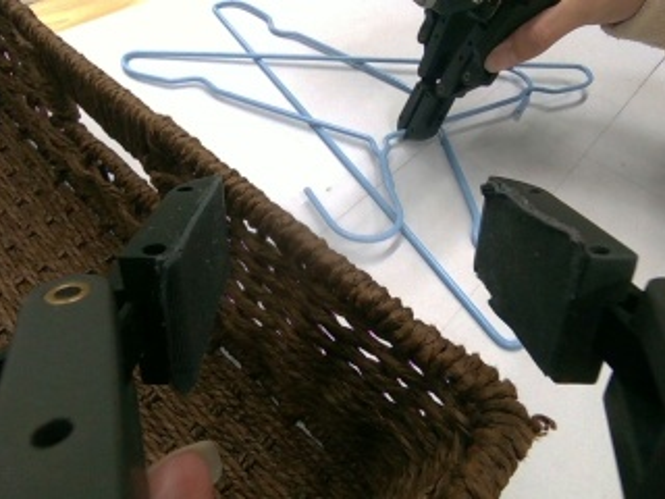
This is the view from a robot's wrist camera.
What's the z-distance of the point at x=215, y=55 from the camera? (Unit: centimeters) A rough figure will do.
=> Approx. 37 cm.
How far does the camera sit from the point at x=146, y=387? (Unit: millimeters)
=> Approx. 208 mm.
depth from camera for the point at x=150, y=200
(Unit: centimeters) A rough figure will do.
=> Approx. 20 cm.
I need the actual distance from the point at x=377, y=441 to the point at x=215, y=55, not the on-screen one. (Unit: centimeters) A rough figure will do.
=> Approx. 34 cm.
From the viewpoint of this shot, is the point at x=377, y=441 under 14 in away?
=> Yes.
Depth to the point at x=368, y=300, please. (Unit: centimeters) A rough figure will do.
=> Approx. 12 cm.
